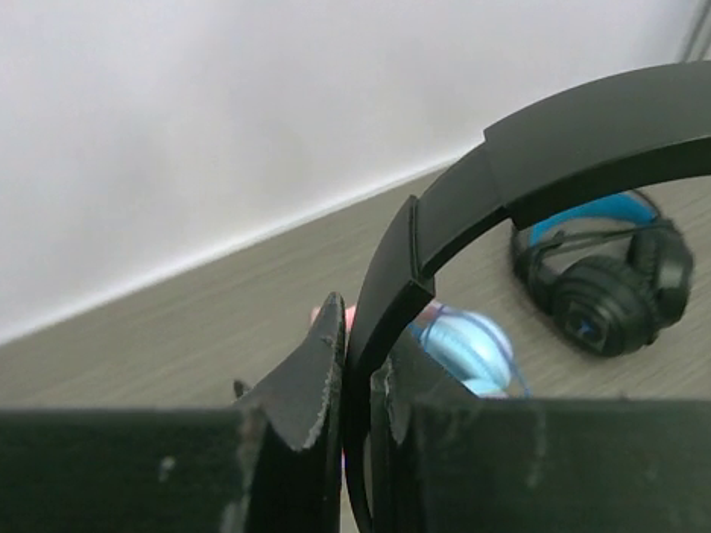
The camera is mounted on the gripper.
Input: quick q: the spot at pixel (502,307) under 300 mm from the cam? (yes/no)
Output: no
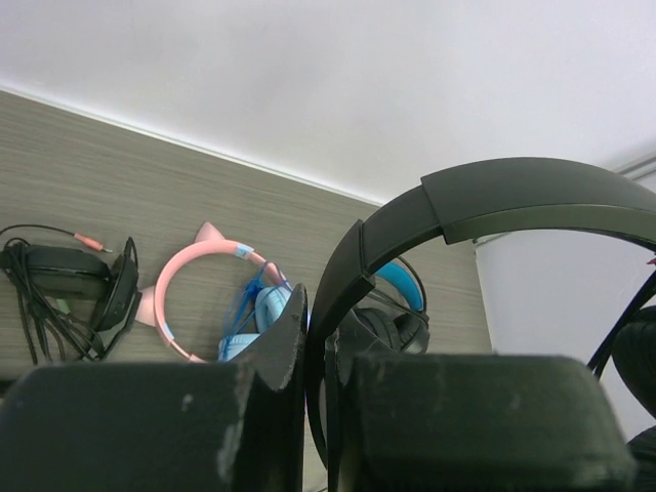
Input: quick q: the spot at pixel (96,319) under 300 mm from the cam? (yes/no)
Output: no
